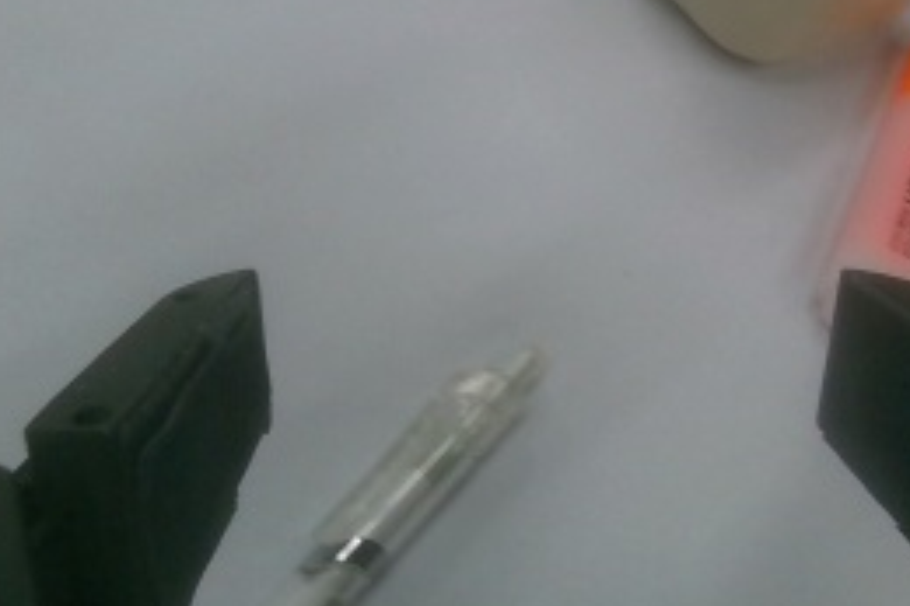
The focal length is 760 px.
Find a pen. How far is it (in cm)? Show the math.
Location: (467, 418)
Opposite edges: (349, 497), (404, 546)
Apparent size = √((404 − 349)² + (546 − 497)²) = 74 px
Actual size ≈ 1.5 cm
Distance = focal length × actual size ÷ apparent size = 760 × 1.5 ÷ 74 = 15.4 cm
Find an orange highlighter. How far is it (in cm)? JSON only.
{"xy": [894, 239], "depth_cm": 18.3}
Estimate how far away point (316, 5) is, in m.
0.227
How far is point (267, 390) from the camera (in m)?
0.097
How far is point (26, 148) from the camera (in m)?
0.189
